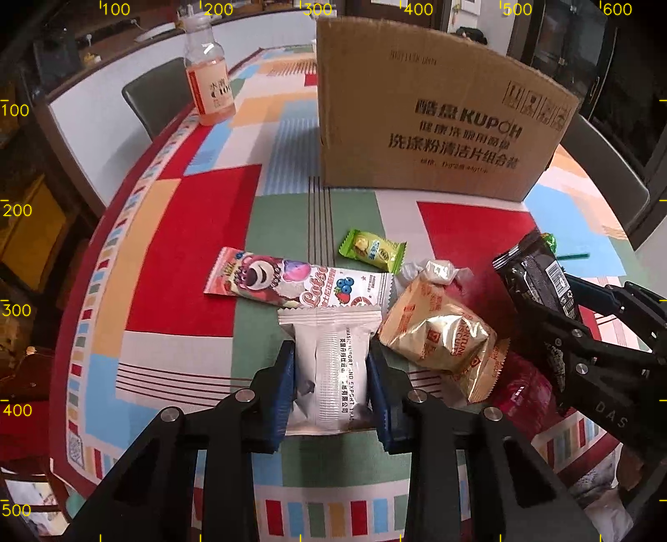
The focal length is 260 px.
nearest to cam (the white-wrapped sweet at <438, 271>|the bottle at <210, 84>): the white-wrapped sweet
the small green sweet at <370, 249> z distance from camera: 17.2 cm
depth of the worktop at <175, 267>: 18.1 cm
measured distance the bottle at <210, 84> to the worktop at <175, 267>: 28.6 cm
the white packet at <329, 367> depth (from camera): 10.0 cm
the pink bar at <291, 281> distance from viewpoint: 16.2 cm
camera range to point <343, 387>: 9.6 cm
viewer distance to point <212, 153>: 26.3 cm
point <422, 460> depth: 4.9 cm
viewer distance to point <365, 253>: 17.3 cm
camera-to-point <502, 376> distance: 12.5 cm
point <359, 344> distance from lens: 10.6 cm
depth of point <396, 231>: 19.9 cm
